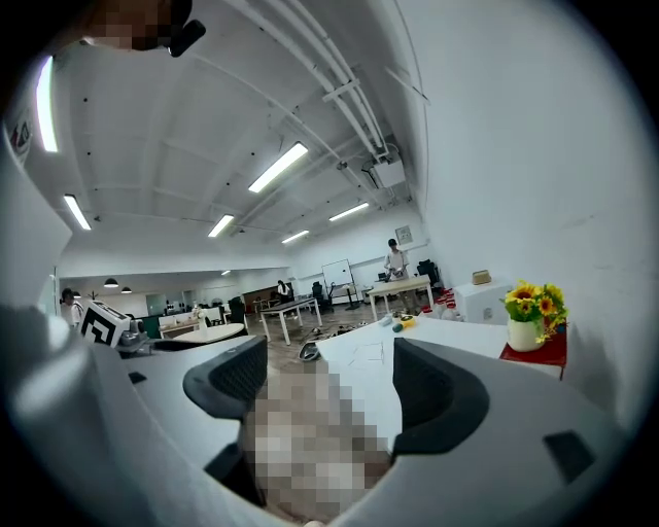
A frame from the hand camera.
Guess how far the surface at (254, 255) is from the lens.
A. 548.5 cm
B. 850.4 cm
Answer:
A. 548.5 cm
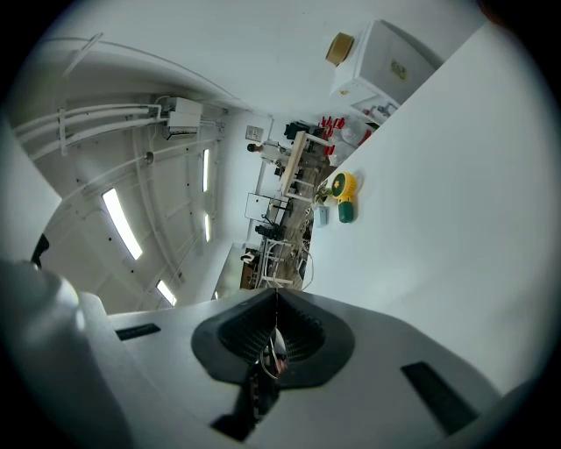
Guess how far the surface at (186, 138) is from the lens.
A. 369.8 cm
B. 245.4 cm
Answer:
B. 245.4 cm
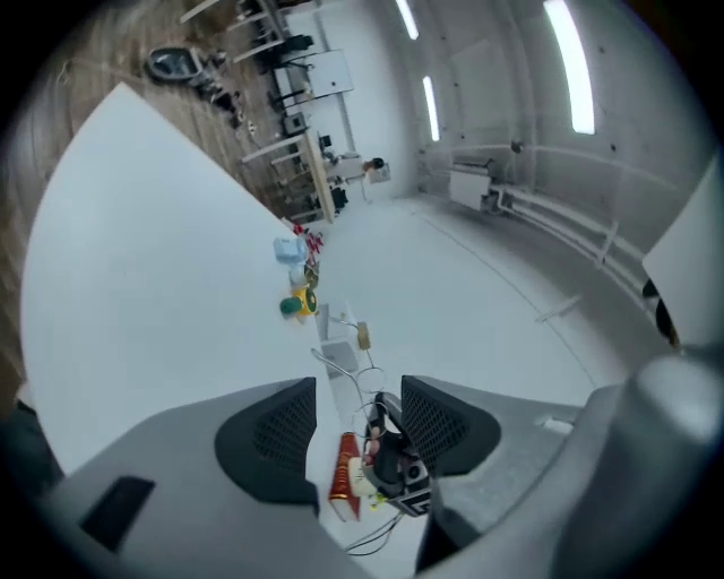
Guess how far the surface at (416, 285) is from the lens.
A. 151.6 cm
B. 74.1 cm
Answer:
A. 151.6 cm
